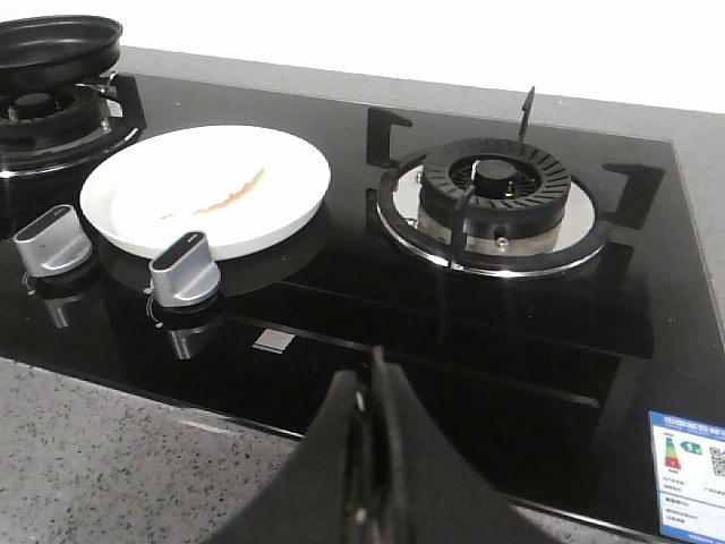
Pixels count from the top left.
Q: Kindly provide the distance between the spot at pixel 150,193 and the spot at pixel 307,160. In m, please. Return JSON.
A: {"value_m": 0.128}
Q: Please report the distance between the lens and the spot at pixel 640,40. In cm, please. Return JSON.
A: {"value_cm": 58.8}
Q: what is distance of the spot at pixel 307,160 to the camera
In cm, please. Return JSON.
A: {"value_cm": 46.1}
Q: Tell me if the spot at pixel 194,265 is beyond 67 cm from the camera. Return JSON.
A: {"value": false}
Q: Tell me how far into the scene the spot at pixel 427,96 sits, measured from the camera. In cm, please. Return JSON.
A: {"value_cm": 63.6}
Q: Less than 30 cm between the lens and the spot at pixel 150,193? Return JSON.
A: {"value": false}
